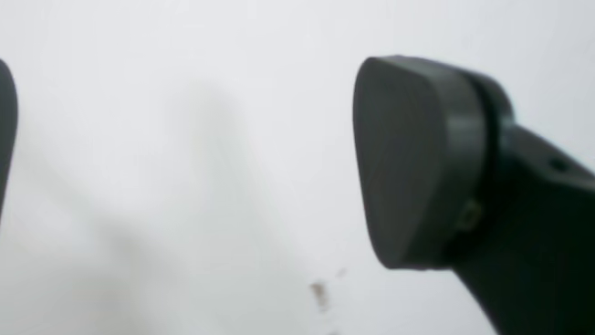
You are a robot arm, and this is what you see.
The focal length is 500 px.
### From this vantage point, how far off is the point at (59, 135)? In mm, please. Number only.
217

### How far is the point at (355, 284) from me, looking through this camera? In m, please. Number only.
0.186

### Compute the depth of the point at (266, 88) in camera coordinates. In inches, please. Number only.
7.9

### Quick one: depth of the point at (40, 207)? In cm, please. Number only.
21.5

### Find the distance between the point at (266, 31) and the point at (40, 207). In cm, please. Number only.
13.0

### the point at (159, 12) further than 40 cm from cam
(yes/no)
No

